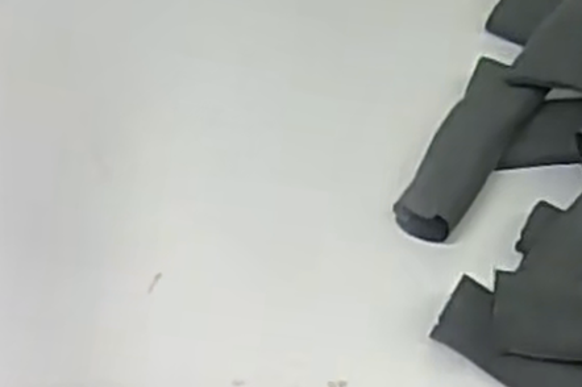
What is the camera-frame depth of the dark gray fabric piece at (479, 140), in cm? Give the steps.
Edges: (508, 69), (405, 232)
True size across the view ≈ 9.6 cm
Size in pixels = √((508 − 405)² + (232 − 69)²) = 193 px
Focal length ≈ 1020 px
Depth = focal length × true size / size in pixels = 1020 × 9.6 / 193 = 50.7 cm
